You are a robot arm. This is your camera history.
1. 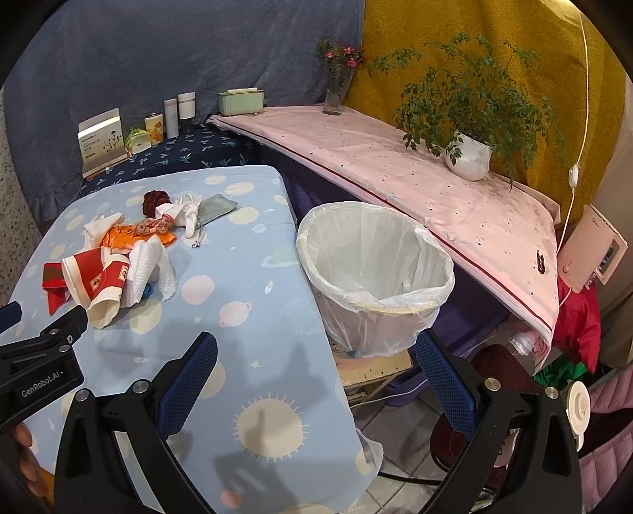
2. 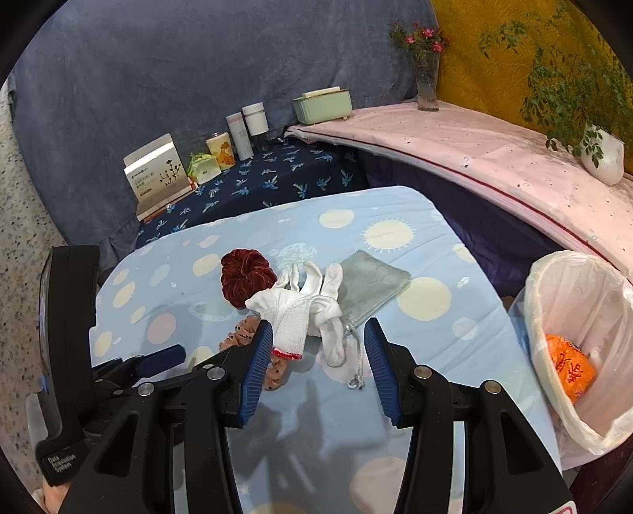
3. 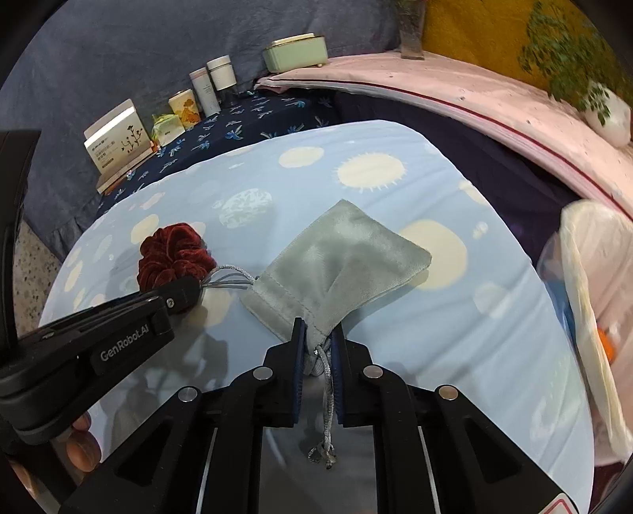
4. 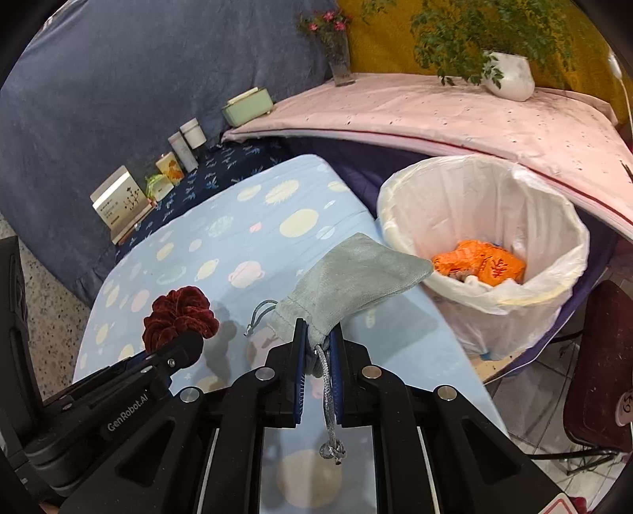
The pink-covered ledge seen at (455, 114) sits 35.6 centimeters from the camera.
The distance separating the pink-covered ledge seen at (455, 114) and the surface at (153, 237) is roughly 71.6 centimeters.
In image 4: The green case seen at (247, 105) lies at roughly 77.6 centimeters from the camera.
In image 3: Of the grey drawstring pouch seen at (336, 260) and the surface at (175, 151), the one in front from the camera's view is the grey drawstring pouch seen at (336, 260).
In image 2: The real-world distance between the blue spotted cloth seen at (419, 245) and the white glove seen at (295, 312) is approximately 17.3 centimeters.
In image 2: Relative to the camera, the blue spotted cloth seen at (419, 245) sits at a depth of 27.1 centimeters.
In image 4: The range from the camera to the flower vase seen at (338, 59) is 81.9 centimeters.
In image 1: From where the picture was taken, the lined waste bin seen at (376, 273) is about 53.0 centimeters away.
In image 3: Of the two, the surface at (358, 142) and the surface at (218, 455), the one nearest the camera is the surface at (218, 455).
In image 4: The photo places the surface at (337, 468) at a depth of 12.7 centimeters.
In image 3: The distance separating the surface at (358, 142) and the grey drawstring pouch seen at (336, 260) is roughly 17.6 centimeters.
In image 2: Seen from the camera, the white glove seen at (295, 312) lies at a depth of 18.4 centimeters.
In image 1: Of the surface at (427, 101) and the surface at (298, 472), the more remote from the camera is the surface at (427, 101).
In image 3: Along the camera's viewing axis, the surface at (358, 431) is 9.2 centimeters out.
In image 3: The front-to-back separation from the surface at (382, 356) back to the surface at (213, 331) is 2.7 centimeters.
